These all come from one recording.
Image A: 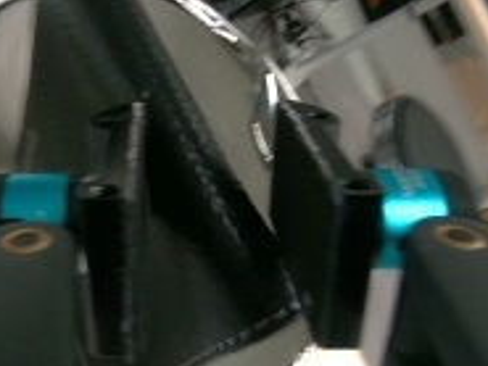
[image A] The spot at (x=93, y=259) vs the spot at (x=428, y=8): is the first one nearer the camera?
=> yep
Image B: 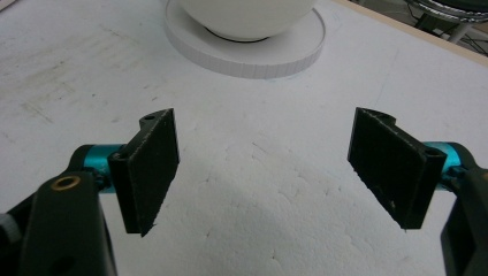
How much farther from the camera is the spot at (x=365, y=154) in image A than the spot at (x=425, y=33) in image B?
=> 175.9 centimetres
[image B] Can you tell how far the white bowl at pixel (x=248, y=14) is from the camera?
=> around 18.6 centimetres
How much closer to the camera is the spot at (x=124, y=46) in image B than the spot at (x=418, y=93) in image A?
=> 148.4 centimetres
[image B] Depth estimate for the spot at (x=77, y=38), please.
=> around 22.2 centimetres
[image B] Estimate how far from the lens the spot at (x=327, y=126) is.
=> around 19.6 centimetres
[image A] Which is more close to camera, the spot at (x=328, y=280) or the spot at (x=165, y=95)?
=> the spot at (x=328, y=280)
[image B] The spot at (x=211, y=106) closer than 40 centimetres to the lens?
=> yep
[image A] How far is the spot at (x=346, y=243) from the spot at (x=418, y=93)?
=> around 171.2 centimetres
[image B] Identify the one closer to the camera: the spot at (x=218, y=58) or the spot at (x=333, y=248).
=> the spot at (x=333, y=248)
